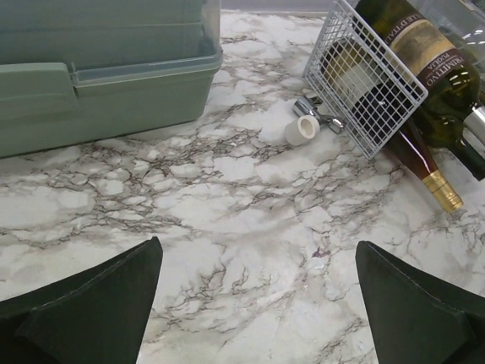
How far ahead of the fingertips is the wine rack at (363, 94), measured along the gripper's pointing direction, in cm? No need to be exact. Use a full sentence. The gripper's remaining advance to be level with the wine rack at (363, 94) is 38 cm.
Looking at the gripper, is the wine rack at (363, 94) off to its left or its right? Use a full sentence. Measured against the claw, the wine rack at (363, 94) lies right.
